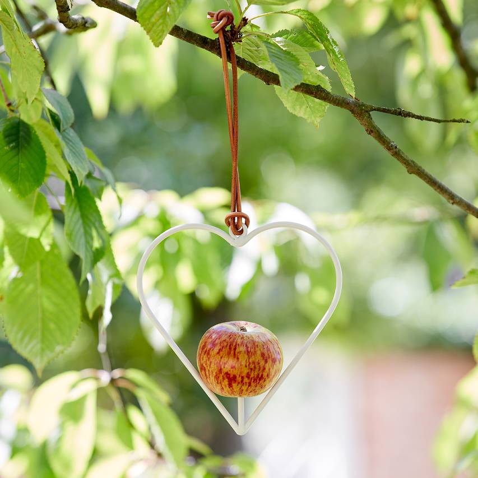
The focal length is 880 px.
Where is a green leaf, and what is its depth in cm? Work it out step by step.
Position in the image: (42, 310)
Edges: (38, 371), (54, 244)
Size in the image = √((54 − 38)² + (371 − 244)²) = 128 px
Physical size ≈ 11.2 cm
Distance = focal length × physical size ÷ size in the image = 880 × 11.2 ÷ 128 = 77.0 cm
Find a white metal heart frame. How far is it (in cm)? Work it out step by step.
Position in the image: (239, 242)
Edges: (237, 434), (244, 227)
Size in the image = √((244 − 237)² + (434 − 227)²) = 207 px
Physical size ≈ 16.5 cm
Distance = focal length × physical size ÷ size in the image = 880 × 16.5 ÷ 207 = 70.1 cm
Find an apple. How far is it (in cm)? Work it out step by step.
Position in the image: (239, 358)
Edges: (197, 356), (282, 361)
Size in the image = √((282 − 197)² + (361 − 356)²) = 85 px
Physical size ≈ 6.7 cm
Distance = focal length × physical size ÷ size in the image = 880 × 6.7 ÷ 85 = 69.4 cm
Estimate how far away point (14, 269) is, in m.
0.764
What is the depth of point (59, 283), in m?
0.775
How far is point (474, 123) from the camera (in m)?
0.922
